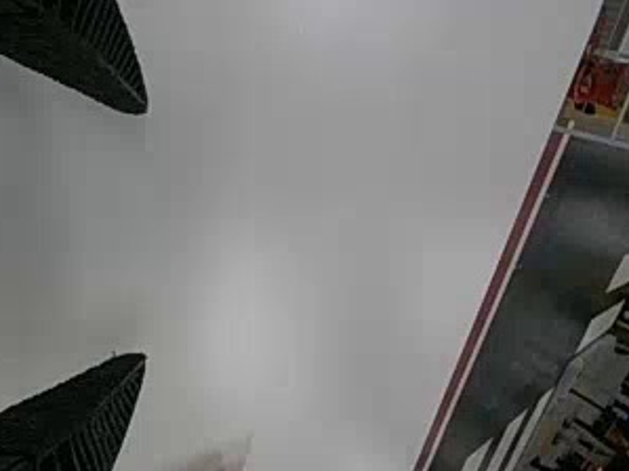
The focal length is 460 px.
the spot at pixel (480, 68) distance from lens ... 0.36 meters
the spot at pixel (447, 457) distance from lens ... 3.63 meters
the spot at pixel (627, 320) distance from lens ... 7.34 meters
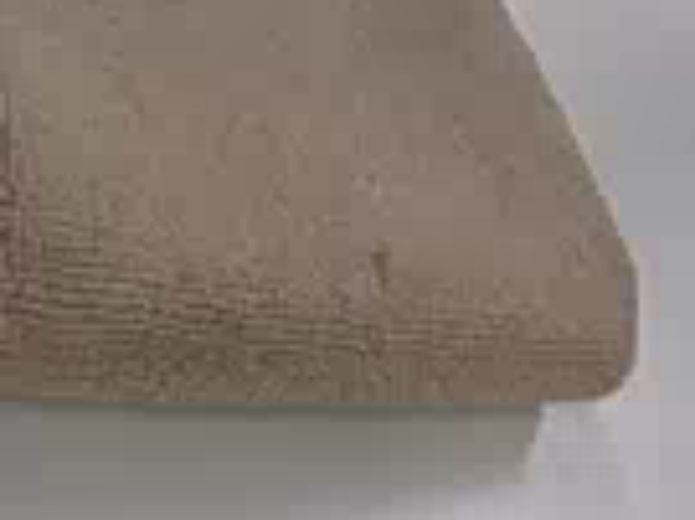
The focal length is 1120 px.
the spot at pixel (671, 79) distance from lens ... 0.48 meters
the spot at pixel (640, 218) distance from lens ... 0.38 meters
the spot at pixel (290, 373) distance from lens ... 0.23 meters
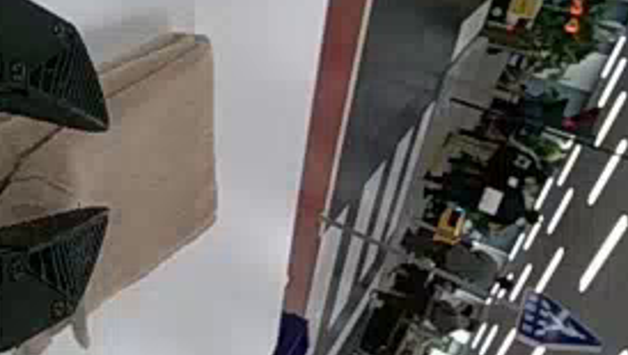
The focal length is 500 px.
the spot at pixel (354, 168) distance from lens ... 4.12 meters
the spot at pixel (619, 227) distance from lens ... 6.20 meters
the spot at pixel (544, 161) distance from lens ... 8.16 meters
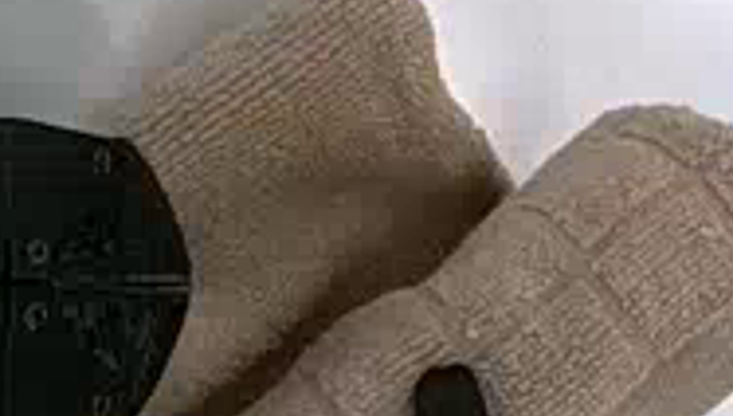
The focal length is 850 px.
the spot at pixel (437, 178) distance from lens ... 0.25 meters
the spot at pixel (515, 84) distance from lens ... 0.28 meters
the spot at pixel (1, 245) distance from lens ... 0.15 meters
